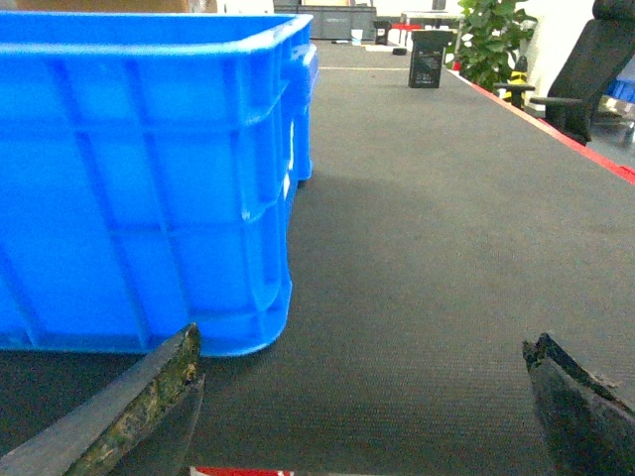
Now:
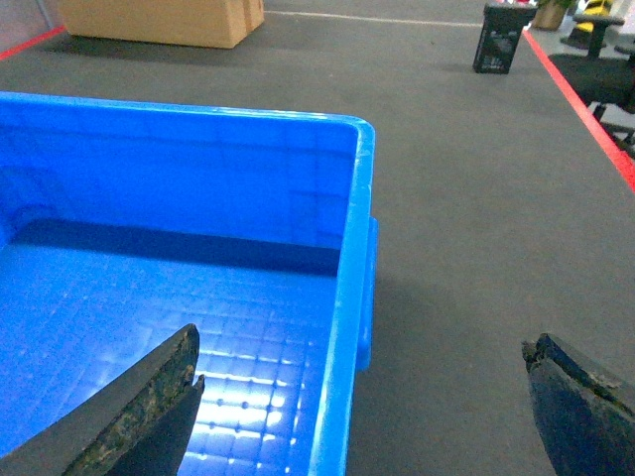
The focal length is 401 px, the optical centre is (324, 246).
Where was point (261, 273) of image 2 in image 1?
hidden
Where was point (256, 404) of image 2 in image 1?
hidden
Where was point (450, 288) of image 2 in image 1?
[397, 181]
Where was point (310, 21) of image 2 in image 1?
hidden
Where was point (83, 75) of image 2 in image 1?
hidden
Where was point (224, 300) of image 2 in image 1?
hidden
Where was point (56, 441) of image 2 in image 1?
on the gripper
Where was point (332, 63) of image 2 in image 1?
hidden
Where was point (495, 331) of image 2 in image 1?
[439, 199]
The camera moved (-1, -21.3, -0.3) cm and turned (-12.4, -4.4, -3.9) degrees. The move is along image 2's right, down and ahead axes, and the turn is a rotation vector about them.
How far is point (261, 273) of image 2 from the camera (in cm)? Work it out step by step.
In image 1: hidden, so can't triangulate
Depth by eye ~ 42.7 cm
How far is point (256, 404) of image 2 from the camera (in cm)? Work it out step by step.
In image 1: hidden, so can't triangulate
Depth by eye ~ 33.2 cm
